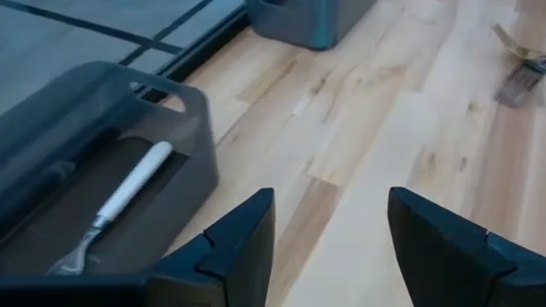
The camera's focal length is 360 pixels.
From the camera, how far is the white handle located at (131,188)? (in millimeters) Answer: approximately 305 mm
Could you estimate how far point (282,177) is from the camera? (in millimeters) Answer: approximately 313 mm
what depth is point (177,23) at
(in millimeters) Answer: approximately 2157 mm
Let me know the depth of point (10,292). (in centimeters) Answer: approximately 3.7 cm
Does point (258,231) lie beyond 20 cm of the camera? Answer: no
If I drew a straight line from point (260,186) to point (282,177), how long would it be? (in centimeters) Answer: approximately 2.1 cm
